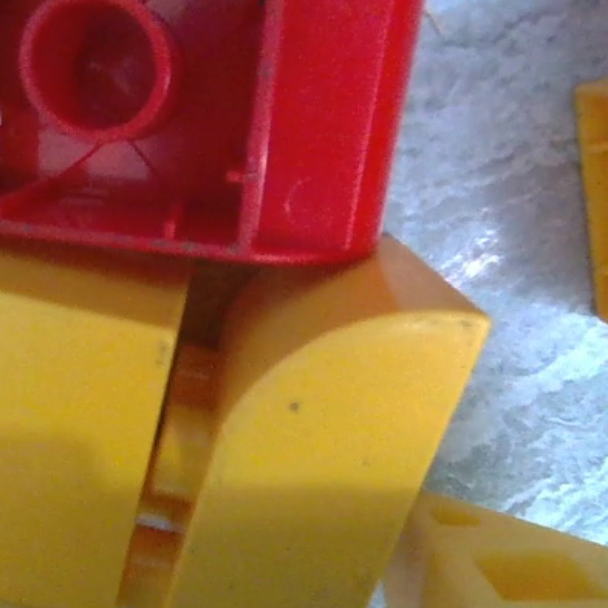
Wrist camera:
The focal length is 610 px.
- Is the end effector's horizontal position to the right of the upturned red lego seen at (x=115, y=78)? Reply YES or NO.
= YES
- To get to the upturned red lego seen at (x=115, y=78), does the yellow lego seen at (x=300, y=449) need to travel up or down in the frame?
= up
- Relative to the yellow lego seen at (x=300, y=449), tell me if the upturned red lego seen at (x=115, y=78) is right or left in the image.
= left
